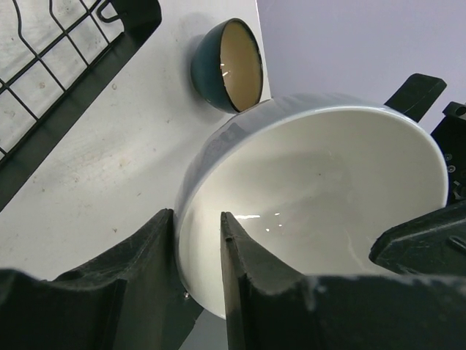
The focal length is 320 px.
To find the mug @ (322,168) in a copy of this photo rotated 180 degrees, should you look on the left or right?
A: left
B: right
A
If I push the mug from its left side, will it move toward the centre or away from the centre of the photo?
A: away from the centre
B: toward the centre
A
